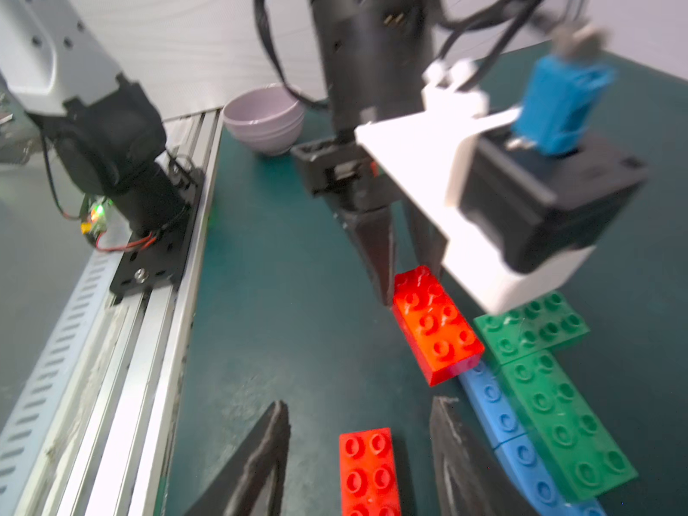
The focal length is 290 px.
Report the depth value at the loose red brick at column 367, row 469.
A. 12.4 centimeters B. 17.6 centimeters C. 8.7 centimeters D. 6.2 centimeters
B. 17.6 centimeters
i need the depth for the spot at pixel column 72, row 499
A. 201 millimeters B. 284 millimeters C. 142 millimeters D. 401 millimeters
A. 201 millimeters
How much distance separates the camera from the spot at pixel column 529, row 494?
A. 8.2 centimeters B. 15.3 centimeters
B. 15.3 centimeters
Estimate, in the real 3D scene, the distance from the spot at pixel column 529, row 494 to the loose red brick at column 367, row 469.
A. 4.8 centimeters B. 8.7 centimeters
B. 8.7 centimeters
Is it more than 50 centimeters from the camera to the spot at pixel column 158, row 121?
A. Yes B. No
B. No
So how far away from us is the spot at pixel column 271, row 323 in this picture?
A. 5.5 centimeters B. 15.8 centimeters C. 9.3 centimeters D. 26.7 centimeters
D. 26.7 centimeters
